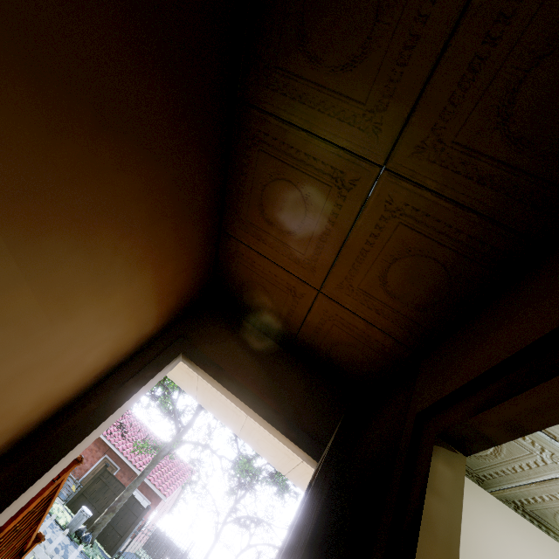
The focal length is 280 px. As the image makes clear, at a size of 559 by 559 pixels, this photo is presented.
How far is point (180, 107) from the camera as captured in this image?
4.70ft

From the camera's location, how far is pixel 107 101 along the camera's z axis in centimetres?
114

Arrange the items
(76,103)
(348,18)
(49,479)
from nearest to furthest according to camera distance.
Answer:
(76,103)
(348,18)
(49,479)

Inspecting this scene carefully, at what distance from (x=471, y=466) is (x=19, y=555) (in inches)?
208

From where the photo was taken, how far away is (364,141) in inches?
57.9

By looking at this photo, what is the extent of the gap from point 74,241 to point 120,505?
19946 mm

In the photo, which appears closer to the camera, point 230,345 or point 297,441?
point 297,441

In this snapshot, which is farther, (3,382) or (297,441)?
(297,441)

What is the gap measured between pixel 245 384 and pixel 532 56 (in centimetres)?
256

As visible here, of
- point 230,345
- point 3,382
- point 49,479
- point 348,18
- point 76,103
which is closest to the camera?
point 76,103

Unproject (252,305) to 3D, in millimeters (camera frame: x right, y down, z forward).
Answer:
(-260, 252, 2729)

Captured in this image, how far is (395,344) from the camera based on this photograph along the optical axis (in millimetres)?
2045

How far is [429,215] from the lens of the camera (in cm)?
148

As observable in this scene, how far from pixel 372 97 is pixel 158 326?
2.25 m

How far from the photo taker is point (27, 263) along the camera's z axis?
122 centimetres

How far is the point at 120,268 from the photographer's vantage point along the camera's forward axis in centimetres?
169

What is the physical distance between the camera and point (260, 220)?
2.12 meters

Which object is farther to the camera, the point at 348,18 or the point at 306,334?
the point at 306,334

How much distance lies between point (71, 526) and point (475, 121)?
20149 millimetres

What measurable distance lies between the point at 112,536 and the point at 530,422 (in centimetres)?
2308

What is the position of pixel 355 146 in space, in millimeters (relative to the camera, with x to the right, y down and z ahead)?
(411, -717, 1504)

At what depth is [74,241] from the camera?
4.41 feet

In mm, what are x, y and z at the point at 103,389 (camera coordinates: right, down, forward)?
(-1352, 849, 2146)
